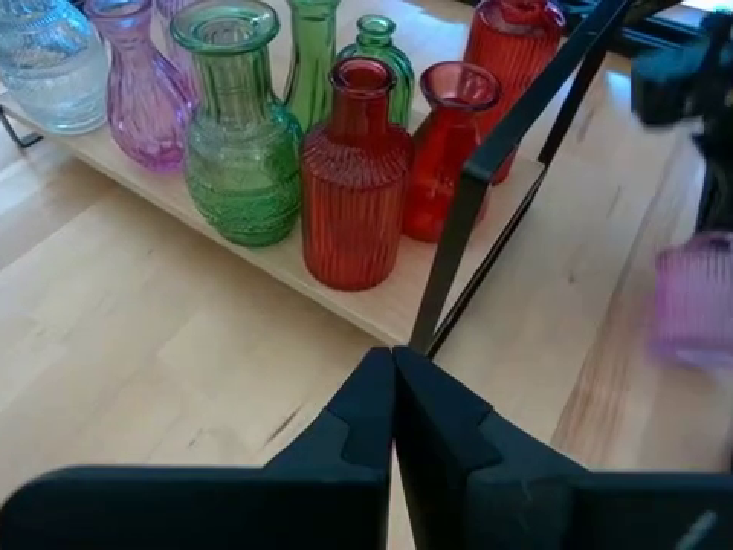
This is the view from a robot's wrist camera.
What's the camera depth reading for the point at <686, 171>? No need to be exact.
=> 466 millimetres
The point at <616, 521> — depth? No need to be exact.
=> 36 millimetres
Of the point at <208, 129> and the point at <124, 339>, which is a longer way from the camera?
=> the point at <124, 339>
